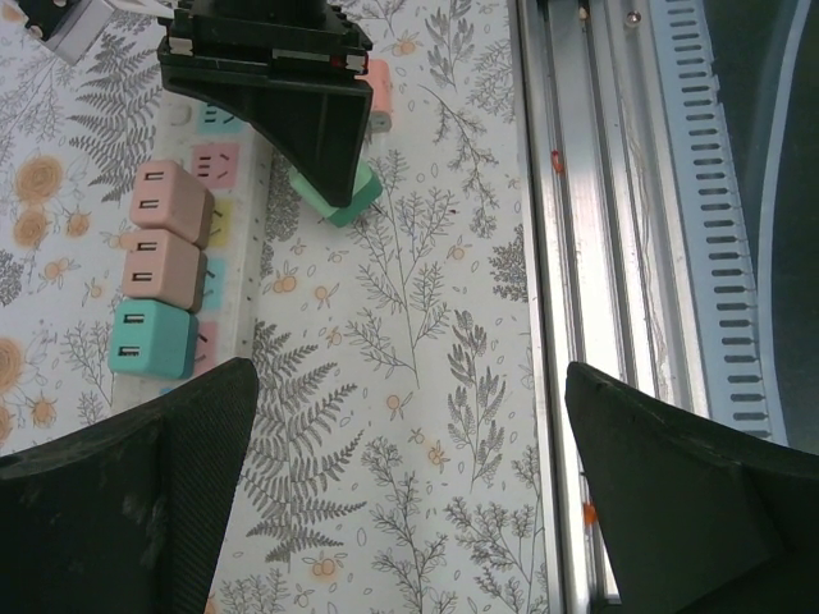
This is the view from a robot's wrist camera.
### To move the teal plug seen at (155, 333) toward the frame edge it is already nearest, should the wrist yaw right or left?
right

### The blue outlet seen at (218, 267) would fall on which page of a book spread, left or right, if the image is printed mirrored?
right

